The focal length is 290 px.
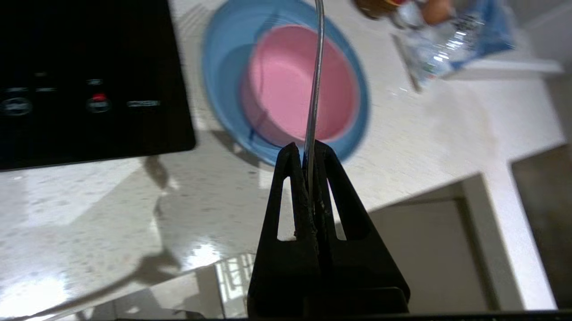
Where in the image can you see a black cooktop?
(85,80)

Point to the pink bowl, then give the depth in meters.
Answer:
(298, 85), 0.329 meters

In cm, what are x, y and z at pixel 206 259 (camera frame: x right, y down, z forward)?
(-6.6, 7.9, 24.1)

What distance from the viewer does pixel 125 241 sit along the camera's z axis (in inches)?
8.60

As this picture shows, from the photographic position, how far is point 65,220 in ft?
0.671

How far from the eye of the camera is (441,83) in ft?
1.611

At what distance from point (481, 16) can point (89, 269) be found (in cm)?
55.7

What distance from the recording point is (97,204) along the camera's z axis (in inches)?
8.50

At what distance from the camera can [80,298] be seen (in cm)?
19.7

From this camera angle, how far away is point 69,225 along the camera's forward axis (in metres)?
0.205

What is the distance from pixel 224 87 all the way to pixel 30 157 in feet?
0.522

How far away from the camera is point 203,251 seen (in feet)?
0.795

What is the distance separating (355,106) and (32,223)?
0.898ft

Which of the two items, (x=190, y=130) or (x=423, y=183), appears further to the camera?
(x=423, y=183)

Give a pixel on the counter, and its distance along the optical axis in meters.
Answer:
(429,134), 0.440 meters

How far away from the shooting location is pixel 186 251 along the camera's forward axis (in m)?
0.236

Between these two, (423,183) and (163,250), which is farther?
(423,183)

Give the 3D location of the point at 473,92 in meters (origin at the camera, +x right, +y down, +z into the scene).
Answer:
(0.354, -0.135, 0.540)

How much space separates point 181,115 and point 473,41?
0.429 m
